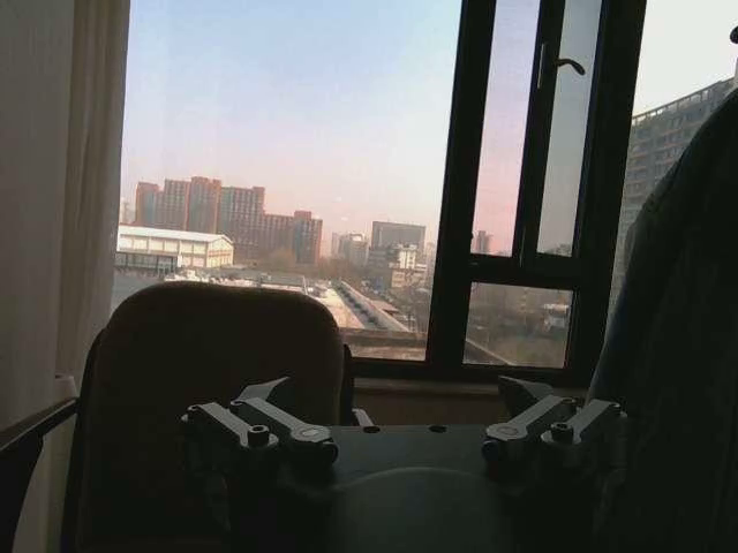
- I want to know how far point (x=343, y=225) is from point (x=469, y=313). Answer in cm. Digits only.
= 51
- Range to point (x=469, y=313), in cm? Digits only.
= 151
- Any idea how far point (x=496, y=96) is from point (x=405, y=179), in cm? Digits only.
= 40
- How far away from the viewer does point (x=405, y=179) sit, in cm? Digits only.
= 142
